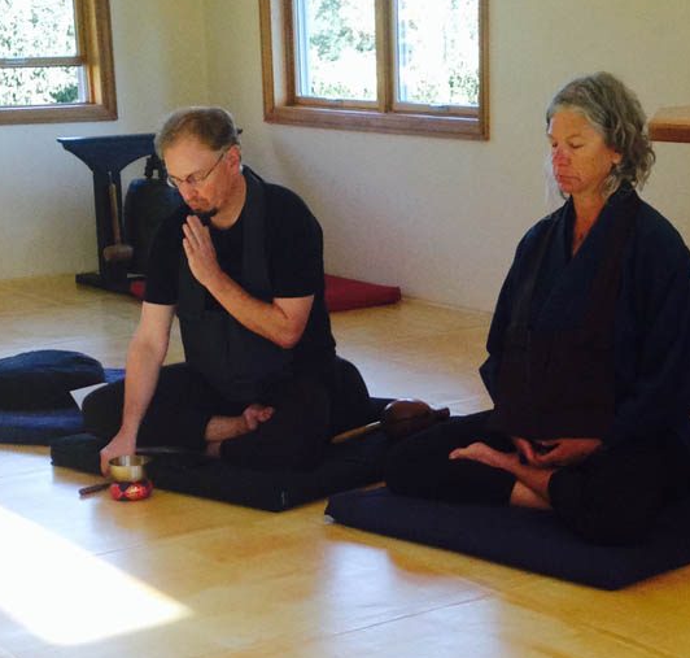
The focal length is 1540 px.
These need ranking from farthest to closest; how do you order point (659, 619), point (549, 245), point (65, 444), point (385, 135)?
1. point (385, 135)
2. point (65, 444)
3. point (549, 245)
4. point (659, 619)

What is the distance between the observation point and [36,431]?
4.27m

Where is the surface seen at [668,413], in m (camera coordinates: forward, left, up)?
(3.14, -0.66, -0.17)

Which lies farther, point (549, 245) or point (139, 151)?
point (139, 151)

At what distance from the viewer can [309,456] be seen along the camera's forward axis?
3655mm

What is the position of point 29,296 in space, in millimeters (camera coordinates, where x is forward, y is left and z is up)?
(6925, 1413, 145)

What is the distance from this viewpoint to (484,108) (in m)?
5.98

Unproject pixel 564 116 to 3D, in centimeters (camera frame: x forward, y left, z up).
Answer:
(319, -45, 44)

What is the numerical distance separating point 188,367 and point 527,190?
2.32m

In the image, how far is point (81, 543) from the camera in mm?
3385

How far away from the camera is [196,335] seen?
378 centimetres

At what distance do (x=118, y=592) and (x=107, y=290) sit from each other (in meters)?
4.10

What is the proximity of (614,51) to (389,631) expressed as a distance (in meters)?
3.14

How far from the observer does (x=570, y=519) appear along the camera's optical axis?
3100 millimetres

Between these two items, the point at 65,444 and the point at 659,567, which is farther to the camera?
the point at 65,444

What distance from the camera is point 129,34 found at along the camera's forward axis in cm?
746

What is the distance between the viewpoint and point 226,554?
3.26m

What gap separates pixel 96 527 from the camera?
3496mm

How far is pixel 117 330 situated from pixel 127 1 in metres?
2.10

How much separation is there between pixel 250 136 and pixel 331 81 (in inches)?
24.2

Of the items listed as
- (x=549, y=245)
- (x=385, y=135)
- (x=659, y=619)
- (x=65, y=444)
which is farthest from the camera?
(x=385, y=135)

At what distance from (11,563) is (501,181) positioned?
3.19 m

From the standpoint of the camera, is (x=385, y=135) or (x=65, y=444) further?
(x=385, y=135)
